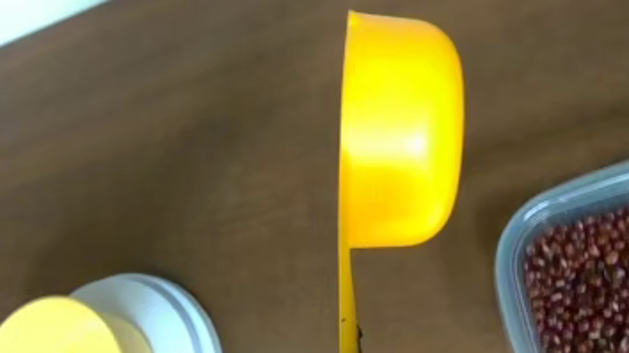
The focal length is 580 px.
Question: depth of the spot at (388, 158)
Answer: It's about 11.0 cm away.

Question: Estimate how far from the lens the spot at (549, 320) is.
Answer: About 29.1 cm.

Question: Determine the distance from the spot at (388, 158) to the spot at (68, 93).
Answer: Roughly 49.0 cm in a straight line.

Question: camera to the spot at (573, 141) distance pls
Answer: 35.4 cm.

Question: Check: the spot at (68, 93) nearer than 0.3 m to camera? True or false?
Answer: False

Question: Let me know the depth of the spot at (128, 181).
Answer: About 48.3 cm.

